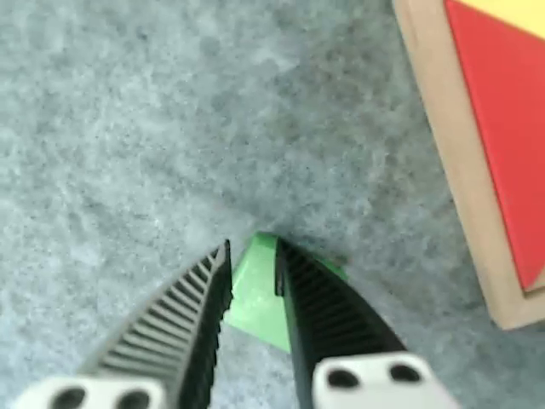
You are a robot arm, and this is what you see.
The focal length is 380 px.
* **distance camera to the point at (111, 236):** 5.6 in
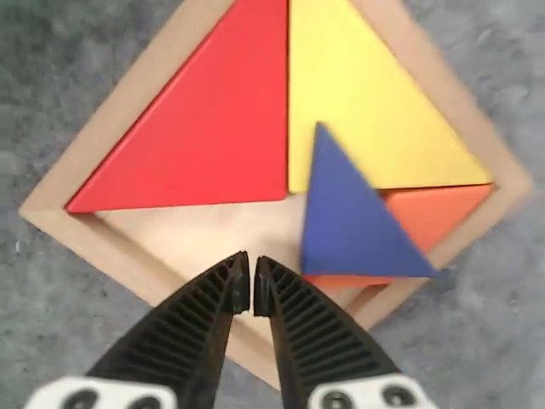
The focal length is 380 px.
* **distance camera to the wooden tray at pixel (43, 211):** 4.8 in
